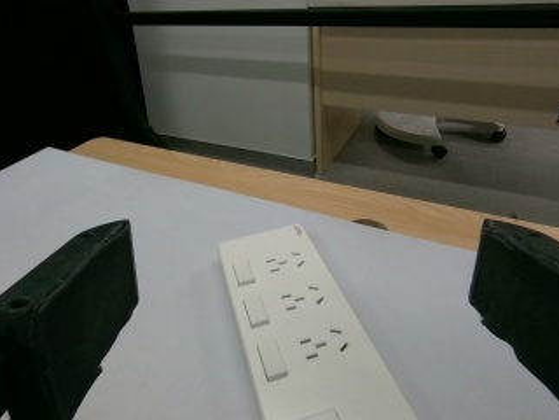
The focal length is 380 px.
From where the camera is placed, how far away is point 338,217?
0.419m

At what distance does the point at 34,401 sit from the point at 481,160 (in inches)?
75.10

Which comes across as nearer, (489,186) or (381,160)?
(489,186)

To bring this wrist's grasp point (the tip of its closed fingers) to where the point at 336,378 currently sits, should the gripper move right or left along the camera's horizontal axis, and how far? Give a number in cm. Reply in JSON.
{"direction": "right", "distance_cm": 3.0}

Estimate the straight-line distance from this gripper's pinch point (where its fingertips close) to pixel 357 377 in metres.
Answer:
0.169

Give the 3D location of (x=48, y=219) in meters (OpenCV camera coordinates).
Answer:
(-0.286, 0.012, 0.460)

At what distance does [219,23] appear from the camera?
115.1 centimetres

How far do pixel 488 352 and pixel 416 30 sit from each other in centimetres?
121.1

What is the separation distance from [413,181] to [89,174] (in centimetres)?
134.9

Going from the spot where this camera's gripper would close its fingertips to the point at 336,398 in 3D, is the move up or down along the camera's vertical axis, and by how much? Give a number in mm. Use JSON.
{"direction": "down", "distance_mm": 108}

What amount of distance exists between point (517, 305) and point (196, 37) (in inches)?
67.74

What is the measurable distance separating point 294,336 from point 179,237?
19.6 cm

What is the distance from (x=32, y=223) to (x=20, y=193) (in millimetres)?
97

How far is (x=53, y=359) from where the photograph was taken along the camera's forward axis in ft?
0.203

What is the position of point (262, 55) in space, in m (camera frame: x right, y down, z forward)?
(-0.066, -0.608, 1.489)

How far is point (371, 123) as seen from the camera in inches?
82.49

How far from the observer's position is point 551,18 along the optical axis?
2.543 feet

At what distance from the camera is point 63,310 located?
2.55 inches

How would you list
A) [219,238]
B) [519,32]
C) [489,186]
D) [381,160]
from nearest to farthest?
[219,238], [519,32], [489,186], [381,160]

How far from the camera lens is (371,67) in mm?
1354

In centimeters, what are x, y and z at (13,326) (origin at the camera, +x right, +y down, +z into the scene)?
(-4.1, 1.8, 5.7)

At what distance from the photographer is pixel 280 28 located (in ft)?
4.608

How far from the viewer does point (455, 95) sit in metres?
1.286

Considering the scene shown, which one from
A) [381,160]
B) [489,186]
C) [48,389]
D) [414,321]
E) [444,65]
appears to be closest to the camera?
[48,389]

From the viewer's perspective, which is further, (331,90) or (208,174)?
(331,90)

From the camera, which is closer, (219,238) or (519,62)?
(219,238)

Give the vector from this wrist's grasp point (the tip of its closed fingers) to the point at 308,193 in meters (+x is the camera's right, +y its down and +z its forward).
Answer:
(0.032, -0.028, 0.389)
